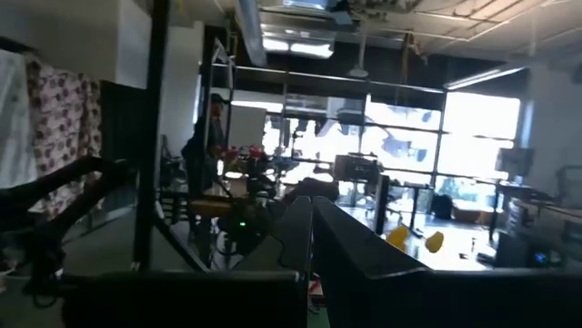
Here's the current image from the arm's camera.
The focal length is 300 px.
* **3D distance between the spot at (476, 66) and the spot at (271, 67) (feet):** 9.8
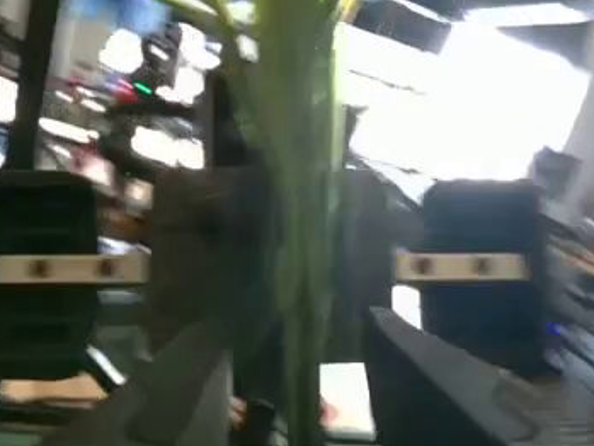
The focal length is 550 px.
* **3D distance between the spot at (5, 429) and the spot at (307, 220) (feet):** 2.3
